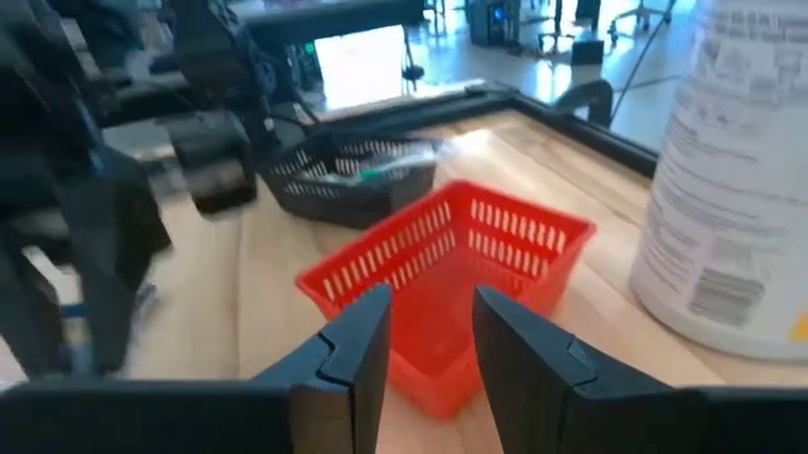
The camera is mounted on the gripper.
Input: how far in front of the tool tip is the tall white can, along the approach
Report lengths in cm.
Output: 8.8cm
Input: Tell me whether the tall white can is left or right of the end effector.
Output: right
